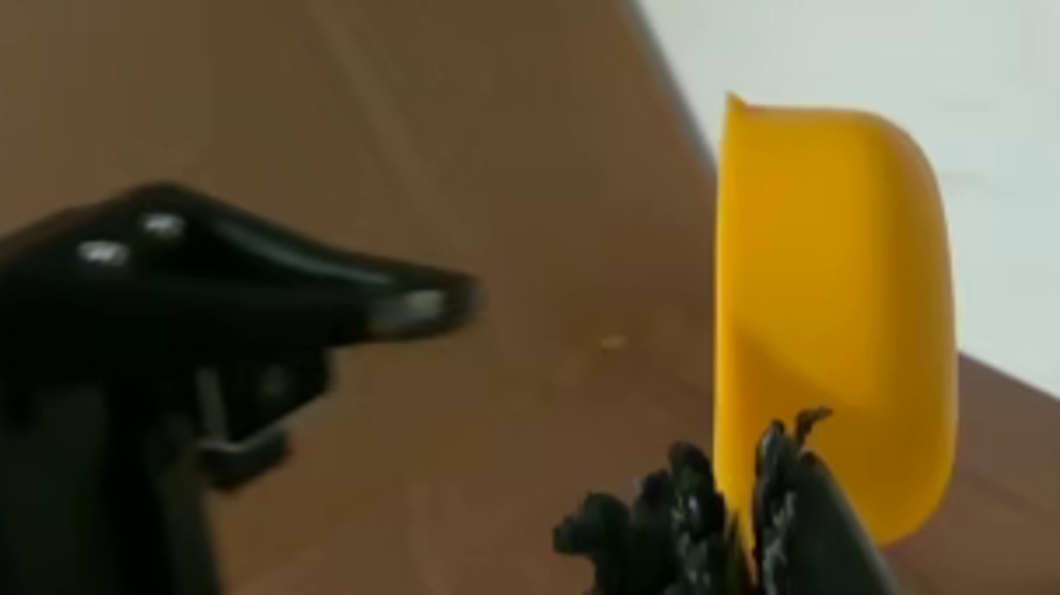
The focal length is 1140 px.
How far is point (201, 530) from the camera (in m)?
0.244
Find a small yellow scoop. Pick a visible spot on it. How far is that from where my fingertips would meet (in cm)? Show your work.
Where the fingertips would meet: pixel (700, 565), depth ≈ 9.5 cm
Small yellow scoop: pixel (834, 306), depth ≈ 12.2 cm
Ahead = object depth - fingertip depth = 12.2 - 9.5 = 2.7 cm
Right of the fingertips ≈ 1.4 cm
Down from the fingertips ≈ -1.8 cm
Straight-line distance = √(ahead² + right² + down²) = √(2.7² + 1.4² + (-1.8)²) = 3.5 cm
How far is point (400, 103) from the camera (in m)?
0.864
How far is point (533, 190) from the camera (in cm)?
91.2
